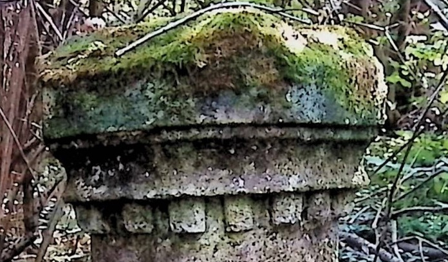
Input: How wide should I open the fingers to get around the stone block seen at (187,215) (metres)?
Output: 0.06
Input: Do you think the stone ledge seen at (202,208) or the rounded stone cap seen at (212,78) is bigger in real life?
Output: rounded stone cap
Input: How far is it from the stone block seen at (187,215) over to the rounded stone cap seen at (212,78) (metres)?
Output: 0.25
